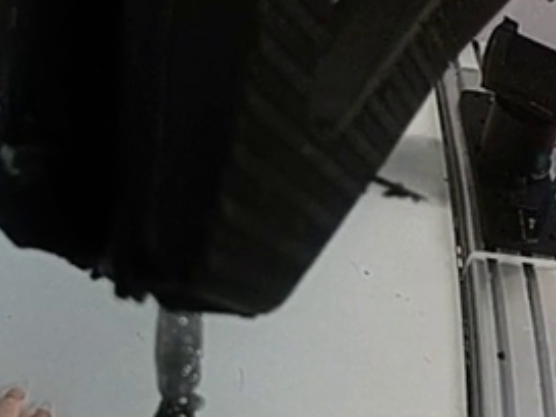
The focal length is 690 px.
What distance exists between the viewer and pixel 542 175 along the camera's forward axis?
556mm

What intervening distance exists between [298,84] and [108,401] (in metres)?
0.390

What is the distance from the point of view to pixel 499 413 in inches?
16.35

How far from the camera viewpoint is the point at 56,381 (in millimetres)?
410

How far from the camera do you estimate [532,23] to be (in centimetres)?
45.9

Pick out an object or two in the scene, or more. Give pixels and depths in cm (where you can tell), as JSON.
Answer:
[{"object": "nails", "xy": [15, 395], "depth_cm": 38.5}, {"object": "dark cap", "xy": [180, 409]}]

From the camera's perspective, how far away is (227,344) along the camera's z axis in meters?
0.445

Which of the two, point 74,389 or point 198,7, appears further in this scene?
point 74,389

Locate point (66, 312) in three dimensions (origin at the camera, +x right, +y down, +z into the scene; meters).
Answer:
(-0.142, 0.070, 0.449)

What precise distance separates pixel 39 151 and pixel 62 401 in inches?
15.09

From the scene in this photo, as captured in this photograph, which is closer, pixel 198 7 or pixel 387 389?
pixel 198 7

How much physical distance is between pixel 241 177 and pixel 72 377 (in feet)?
1.317

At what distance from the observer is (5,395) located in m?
0.387

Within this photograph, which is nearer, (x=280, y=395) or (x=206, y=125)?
(x=206, y=125)

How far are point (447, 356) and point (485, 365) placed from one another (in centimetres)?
2.7

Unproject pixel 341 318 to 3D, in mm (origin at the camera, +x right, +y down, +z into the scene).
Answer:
(44, 74, 470)

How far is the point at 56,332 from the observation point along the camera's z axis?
437mm

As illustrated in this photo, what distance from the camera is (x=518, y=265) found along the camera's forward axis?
505mm
